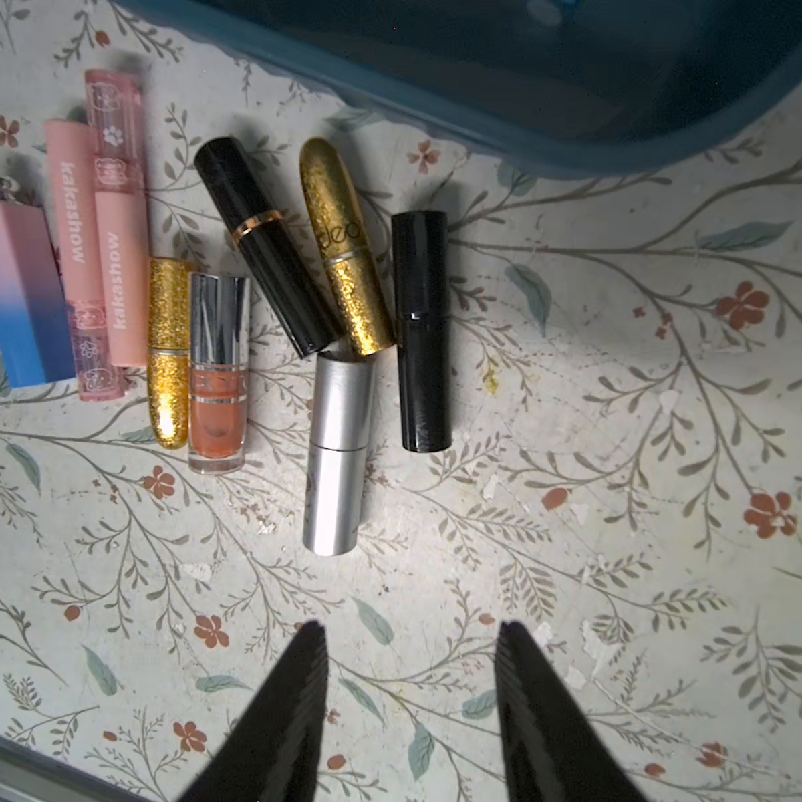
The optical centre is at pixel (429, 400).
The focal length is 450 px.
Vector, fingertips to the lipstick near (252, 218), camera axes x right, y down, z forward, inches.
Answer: (-2.4, -4.3, 2.7)
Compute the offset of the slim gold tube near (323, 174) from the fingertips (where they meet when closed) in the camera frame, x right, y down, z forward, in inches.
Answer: (-1.3, -4.8, 2.5)
